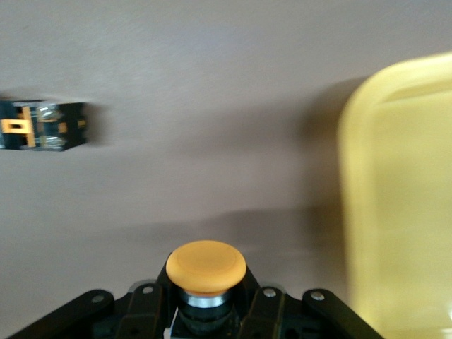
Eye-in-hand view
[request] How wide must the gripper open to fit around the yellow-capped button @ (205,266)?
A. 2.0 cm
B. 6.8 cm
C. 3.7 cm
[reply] C
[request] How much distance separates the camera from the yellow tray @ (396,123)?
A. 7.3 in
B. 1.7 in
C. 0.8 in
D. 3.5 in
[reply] A
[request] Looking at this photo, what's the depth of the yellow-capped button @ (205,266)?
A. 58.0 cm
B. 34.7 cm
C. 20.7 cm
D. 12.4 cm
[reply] D
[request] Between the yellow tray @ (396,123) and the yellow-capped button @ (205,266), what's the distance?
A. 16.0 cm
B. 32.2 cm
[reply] A
